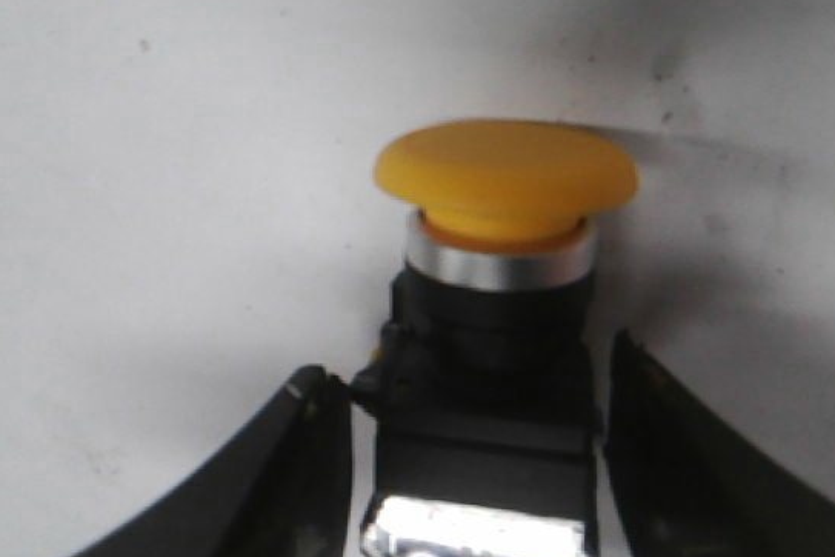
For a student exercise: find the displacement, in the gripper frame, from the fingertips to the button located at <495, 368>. Right: 0.2 cm; up: 1.3 cm; back: 0.6 cm.
